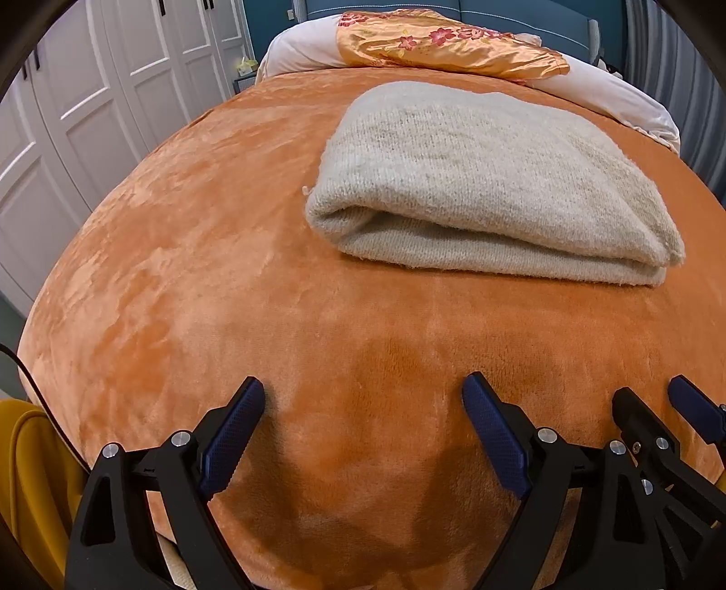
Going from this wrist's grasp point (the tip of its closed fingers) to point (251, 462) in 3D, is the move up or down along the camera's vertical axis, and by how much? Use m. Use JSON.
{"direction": "down", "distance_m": 0.029}

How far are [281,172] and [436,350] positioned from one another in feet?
0.68

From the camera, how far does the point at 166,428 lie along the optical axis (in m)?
0.10

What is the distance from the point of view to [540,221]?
111mm

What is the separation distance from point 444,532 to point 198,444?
90 millimetres

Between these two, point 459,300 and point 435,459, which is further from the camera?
point 459,300

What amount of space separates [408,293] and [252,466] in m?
0.11

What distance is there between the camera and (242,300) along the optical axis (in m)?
0.14

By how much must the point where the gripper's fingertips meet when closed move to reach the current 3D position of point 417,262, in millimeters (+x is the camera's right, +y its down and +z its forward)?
(27, -56, 9)

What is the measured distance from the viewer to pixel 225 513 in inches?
3.19

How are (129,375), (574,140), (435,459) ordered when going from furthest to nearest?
(574,140) > (129,375) > (435,459)

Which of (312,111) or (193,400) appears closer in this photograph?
(193,400)

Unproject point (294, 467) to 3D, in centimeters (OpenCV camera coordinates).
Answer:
(-2.7, 6.3, 9.4)

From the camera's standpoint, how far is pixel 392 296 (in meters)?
0.14

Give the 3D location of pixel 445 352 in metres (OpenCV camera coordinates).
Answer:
(0.035, 0.021, 0.117)

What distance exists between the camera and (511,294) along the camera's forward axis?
0.13 meters

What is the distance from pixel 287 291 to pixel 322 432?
0.07 m

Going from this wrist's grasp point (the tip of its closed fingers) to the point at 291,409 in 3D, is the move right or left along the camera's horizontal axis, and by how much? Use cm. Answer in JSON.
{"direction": "left", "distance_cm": 2.9}

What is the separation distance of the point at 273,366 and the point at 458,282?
0.325ft

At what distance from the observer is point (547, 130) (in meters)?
0.14

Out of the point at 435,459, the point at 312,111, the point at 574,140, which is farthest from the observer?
the point at 312,111

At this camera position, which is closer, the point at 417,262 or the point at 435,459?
the point at 435,459

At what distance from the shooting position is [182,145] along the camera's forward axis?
0.35m

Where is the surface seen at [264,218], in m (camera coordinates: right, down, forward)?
(-0.071, -0.062, 0.185)

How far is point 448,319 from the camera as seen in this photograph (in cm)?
12.7

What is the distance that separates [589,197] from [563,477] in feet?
0.45

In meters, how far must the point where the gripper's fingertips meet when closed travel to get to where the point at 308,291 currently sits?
0.05
